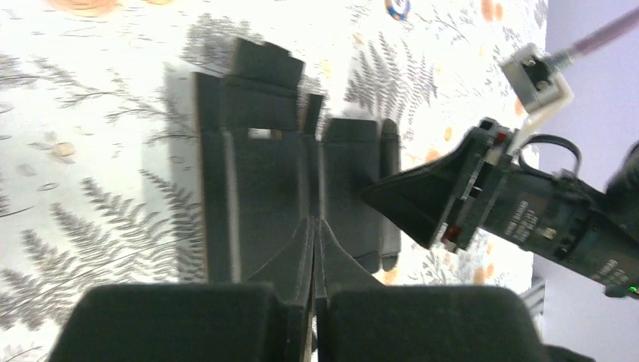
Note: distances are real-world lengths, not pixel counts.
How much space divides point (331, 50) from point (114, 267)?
23.5 cm

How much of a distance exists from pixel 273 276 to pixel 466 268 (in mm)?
462

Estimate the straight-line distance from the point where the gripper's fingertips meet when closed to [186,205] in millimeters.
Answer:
112

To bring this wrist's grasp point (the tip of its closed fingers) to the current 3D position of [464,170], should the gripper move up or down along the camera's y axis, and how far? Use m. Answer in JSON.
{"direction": "up", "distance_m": 0.029}

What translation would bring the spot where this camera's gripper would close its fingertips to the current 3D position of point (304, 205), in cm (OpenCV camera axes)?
(-1.1, -0.1, 12.3)

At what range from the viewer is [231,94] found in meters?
0.21

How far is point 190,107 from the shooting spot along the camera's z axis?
0.22 m

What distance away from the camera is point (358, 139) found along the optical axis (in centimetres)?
30.9

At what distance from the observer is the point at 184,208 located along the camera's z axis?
0.712 ft

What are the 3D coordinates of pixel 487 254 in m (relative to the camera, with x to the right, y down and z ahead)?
(0.264, 0.111, 0.512)

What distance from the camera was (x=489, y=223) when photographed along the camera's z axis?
0.784 ft

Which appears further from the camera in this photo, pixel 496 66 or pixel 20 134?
pixel 496 66

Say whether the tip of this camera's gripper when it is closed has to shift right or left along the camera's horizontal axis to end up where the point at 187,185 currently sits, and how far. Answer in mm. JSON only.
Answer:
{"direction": "left", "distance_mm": 88}

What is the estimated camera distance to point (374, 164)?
1.074ft

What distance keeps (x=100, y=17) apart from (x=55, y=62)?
0.117 ft

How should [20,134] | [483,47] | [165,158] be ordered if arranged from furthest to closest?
1. [483,47]
2. [165,158]
3. [20,134]

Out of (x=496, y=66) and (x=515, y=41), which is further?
(x=515, y=41)

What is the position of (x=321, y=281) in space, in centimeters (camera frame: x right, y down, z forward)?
(0.0, 2.4, 7.9)

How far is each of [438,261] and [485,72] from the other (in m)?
0.29

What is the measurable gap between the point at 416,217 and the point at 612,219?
0.12 metres

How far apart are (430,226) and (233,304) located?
24.8 centimetres

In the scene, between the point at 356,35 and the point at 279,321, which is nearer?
the point at 279,321

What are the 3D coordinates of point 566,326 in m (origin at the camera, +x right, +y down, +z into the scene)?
(0.507, 0.293, 0.662)

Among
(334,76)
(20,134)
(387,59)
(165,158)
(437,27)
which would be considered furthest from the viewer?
(437,27)

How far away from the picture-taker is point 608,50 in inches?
23.14

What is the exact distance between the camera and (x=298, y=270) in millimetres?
86

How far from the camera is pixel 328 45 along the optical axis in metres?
0.29
